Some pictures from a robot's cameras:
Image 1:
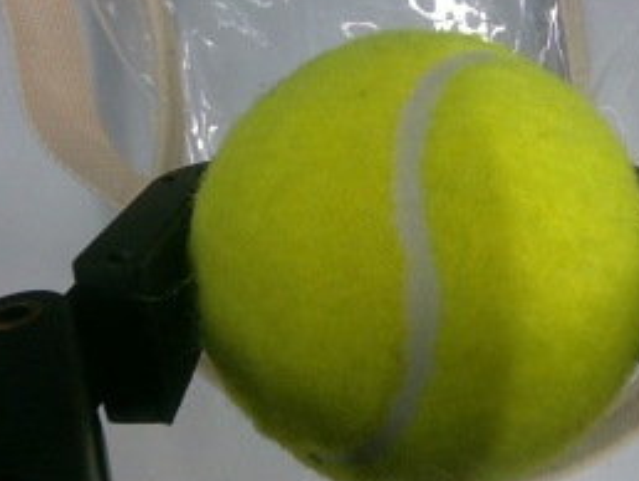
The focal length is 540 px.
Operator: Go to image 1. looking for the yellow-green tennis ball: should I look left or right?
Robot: right
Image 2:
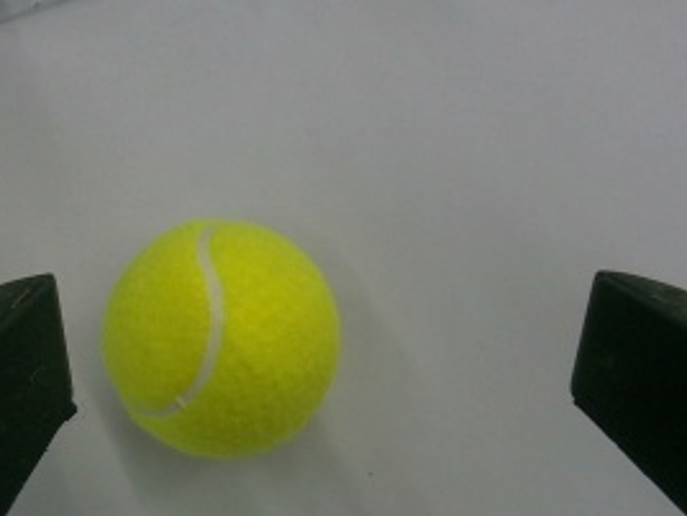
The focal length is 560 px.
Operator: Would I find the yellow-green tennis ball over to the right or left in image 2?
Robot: left
